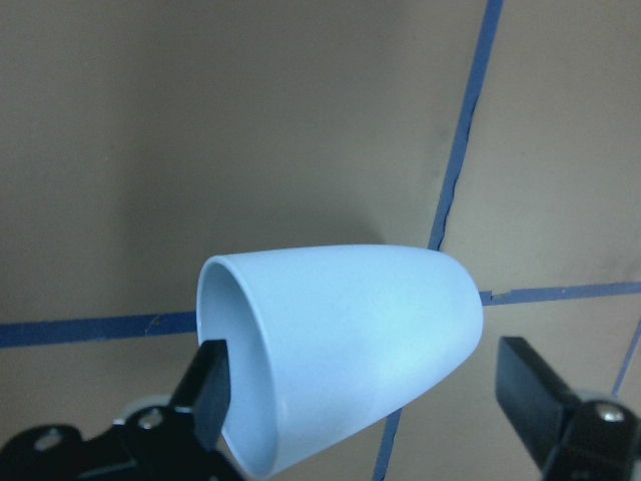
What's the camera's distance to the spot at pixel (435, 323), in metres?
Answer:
About 0.184 metres
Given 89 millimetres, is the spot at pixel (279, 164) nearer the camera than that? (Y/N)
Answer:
N
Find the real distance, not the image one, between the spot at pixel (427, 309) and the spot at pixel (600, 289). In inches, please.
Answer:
About 9.1 inches
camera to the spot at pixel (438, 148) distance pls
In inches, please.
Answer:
About 9.4 inches
